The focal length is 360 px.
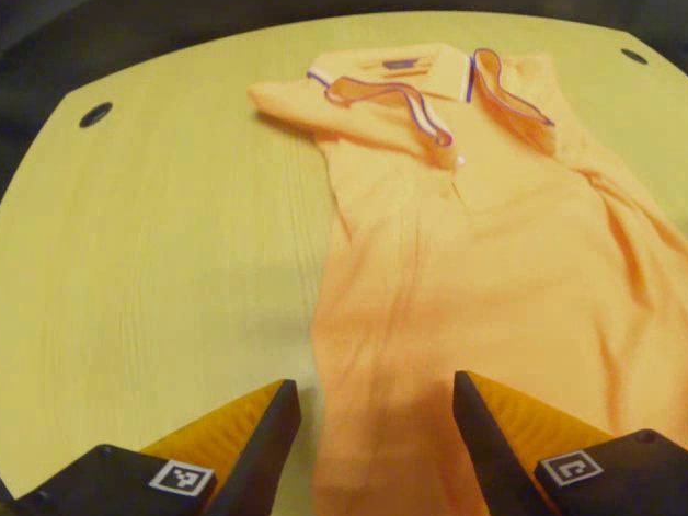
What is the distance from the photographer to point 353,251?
223 millimetres

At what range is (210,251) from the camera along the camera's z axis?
0.797ft

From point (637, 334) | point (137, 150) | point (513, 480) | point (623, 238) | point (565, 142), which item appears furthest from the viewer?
point (137, 150)

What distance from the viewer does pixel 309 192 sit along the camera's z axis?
0.852 feet

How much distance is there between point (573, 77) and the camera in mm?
325

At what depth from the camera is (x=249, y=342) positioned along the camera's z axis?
20.3 centimetres

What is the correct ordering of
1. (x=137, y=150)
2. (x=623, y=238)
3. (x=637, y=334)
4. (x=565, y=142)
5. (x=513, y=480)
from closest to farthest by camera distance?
(x=513, y=480)
(x=637, y=334)
(x=623, y=238)
(x=565, y=142)
(x=137, y=150)

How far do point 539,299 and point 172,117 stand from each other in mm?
422

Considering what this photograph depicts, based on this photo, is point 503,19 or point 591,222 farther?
point 503,19

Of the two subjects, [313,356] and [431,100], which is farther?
[431,100]

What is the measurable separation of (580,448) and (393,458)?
0.353 ft

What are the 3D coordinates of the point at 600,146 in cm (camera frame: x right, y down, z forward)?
(23.9, -11.4, 24.7)

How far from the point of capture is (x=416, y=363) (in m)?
0.18

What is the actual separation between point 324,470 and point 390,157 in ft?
0.81

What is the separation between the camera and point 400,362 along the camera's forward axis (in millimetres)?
183

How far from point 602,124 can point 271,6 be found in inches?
20.91

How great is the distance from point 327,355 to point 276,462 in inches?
3.60

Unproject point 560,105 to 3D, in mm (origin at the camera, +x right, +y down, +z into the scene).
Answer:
(220, -173, 276)

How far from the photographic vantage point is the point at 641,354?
0.16m

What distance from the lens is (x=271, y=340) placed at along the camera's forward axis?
202 mm

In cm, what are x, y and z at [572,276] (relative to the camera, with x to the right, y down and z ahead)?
(14.8, 1.7, 19.4)

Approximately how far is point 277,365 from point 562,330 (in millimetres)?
171

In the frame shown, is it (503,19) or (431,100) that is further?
(503,19)
